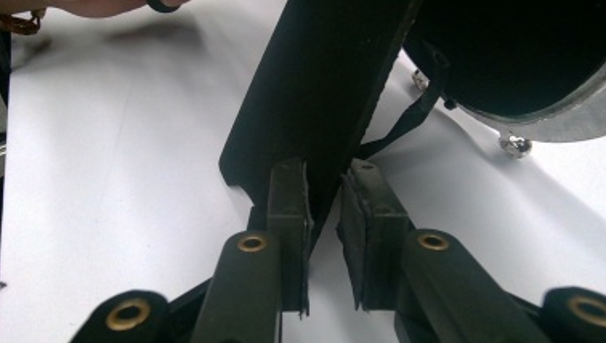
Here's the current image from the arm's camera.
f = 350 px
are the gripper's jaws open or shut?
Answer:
they're open, with a gap between them.
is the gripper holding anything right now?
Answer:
it doesn't look like it's holding anything, though its fingers are right by a flat black piece.
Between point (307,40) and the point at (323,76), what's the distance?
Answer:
1.3 centimeters
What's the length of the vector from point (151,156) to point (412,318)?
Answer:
It's about 14.4 centimeters.
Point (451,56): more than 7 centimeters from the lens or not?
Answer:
Yes.
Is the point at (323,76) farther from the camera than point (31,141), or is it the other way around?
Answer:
Point (31,141) sits farther back.
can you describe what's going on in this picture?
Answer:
a black two-fingered gripper is reaching over a white surface toward a long, flat black piece. at the upper right there's a round thing with a dark inside, a silvery rim and shiny screws. part of someone's hand shows at the top left.
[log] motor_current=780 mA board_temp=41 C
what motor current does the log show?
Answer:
the log shows a motor current of 780 mA.
